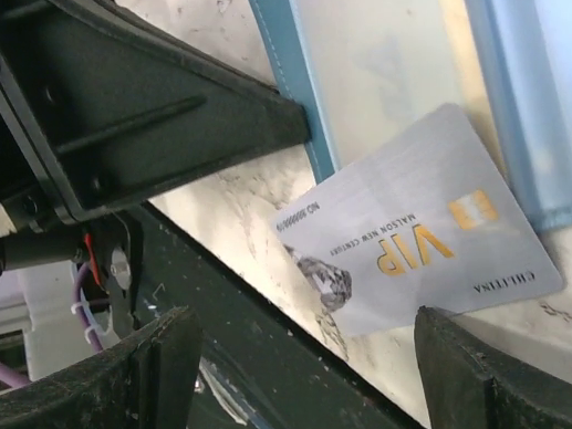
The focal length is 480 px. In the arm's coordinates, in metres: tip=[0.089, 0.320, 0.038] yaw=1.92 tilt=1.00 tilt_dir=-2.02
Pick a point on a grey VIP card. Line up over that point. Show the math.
Grey VIP card: at (407, 236)
Going straight down, the gripper lands at: (371, 299)
Error right in the picture ≈ 0.017 m
Error up in the picture ≈ 0.025 m
Picture right, in the arm's axes = (cos(yaw), sin(yaw)) = (cos(1.92), sin(1.92)) = (-0.342, 0.940)
Picture up, in the arm's axes = (-sin(yaw), cos(yaw)) = (-0.940, -0.342)
Move = error right × picture right + error up × picture up = 0.017 × (-0.342, 0.940) + 0.025 × (-0.940, -0.342) = (-0.029, 0.007) m
Goal = tip + move = (0.089, 0.320) + (-0.029, 0.007) = (0.060, 0.327) m
Length of the move = √((-0.029)² + 0.007²) = 0.030 m
Lined up already (within 0.02 m)? 0.030 ≥ 0.02, so no
